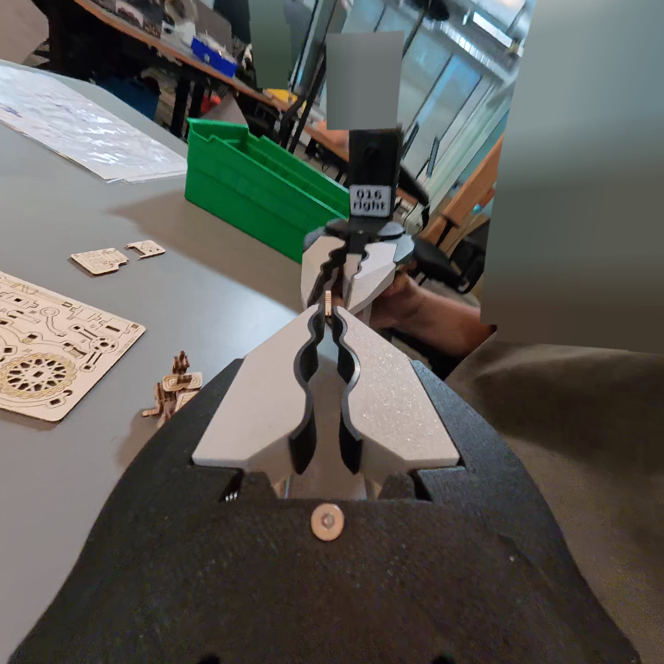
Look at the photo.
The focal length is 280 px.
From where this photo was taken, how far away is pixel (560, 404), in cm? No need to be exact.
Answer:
20cm
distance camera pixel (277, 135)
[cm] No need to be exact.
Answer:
308cm
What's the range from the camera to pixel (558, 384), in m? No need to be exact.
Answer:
0.21m
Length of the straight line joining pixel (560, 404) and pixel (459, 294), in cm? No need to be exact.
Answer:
235cm
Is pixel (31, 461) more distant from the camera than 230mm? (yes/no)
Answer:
No
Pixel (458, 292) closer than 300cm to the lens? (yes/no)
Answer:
Yes
